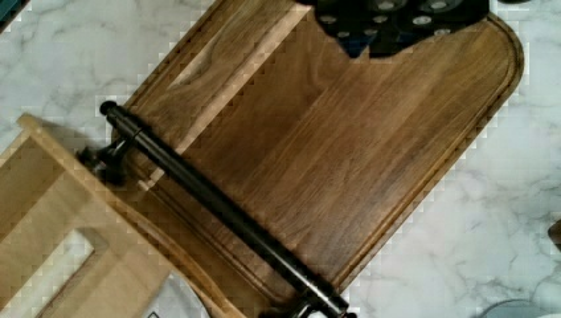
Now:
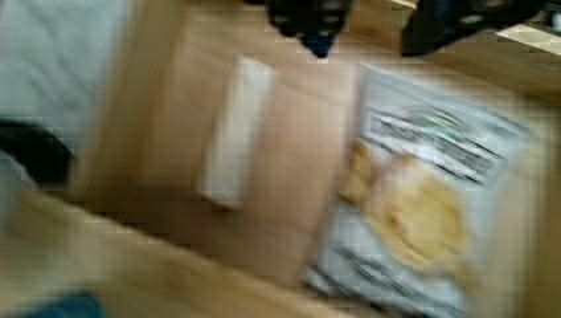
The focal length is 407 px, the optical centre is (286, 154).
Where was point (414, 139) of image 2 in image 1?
out of view
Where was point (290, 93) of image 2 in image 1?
[111, 258]
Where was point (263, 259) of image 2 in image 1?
out of view
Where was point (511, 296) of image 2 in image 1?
out of view
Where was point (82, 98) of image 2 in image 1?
out of view
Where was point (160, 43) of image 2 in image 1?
[14, 190]
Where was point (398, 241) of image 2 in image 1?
out of view
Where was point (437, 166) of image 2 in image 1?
out of view
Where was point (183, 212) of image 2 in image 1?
out of view
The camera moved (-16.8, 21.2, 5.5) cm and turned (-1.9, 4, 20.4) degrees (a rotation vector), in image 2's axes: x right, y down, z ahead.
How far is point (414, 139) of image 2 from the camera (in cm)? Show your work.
Same point in image 1: out of view, so can't triangulate
Depth: about 31.8 cm
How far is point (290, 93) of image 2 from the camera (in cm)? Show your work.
Same point in image 1: (111, 258)
Lens distortion: small
Corrected for the turn = (111, 258) rotated by (1.9, -4, -20.4) degrees = (125, 307)
Shift in y = 307 - 93 = 214 px
Pixels from centre = 307 - 154 = 153 px
Depth = (focal length * move down - pixels from centre * move ahead) / shift = (407 * 21.2 - 153 * 5.5) / 214 = (8628.4 - 841.5) / 214 = 7786.9 / 214 = 36.4 cm
